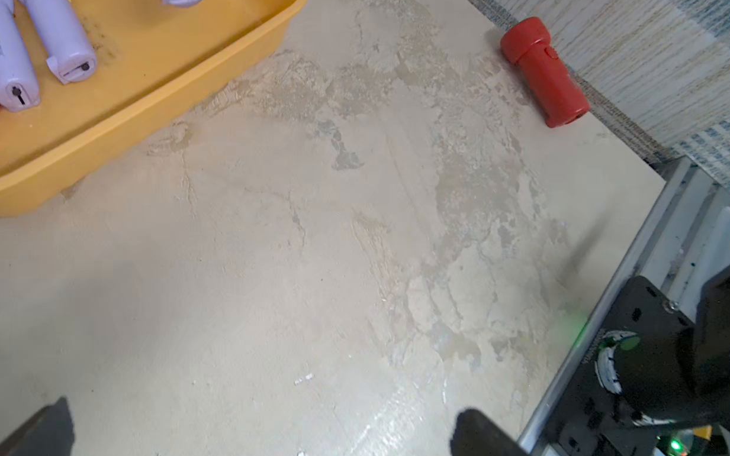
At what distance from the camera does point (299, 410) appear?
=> 29.0 cm
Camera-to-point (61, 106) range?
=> 28.1 cm
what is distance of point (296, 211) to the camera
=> 34.5 cm
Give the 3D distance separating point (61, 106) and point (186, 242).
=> 15.5 cm
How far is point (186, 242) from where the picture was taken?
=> 29.4 cm
